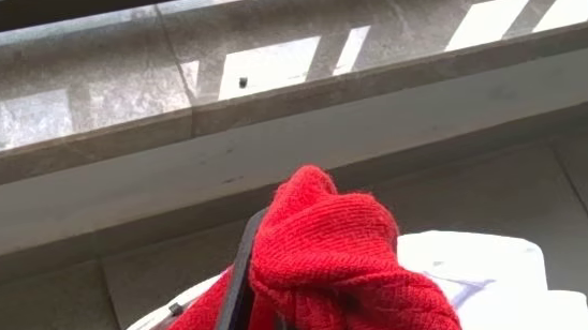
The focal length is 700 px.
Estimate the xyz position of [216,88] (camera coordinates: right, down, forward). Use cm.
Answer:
(-6.4, -6.0, 55.9)

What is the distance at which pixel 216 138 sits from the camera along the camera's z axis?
56.9 centimetres

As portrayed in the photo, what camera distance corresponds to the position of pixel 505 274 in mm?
428

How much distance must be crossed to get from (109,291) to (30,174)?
0.881 ft

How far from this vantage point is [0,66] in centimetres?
51.9

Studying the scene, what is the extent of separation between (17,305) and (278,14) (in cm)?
39.9

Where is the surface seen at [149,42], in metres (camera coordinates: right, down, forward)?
(-0.117, -0.096, 0.559)

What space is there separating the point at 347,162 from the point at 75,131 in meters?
0.31

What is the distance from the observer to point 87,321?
72.0 cm

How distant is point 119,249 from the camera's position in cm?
72.9

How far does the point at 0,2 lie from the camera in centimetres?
47.8

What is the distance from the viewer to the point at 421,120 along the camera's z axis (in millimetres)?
697

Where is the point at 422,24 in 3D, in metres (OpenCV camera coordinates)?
(0.107, -0.120, 0.633)

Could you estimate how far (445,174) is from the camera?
87.1cm

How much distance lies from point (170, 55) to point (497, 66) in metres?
0.30

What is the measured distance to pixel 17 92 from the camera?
51.6 cm
